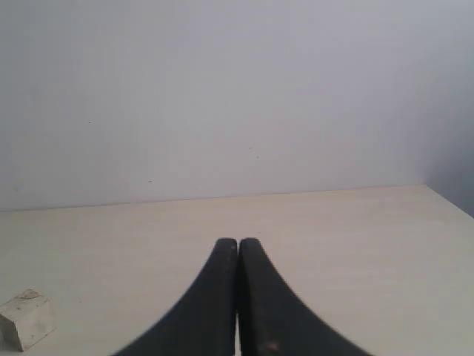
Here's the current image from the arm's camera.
The small cube within 20 centimeters of the fingers' ends? no
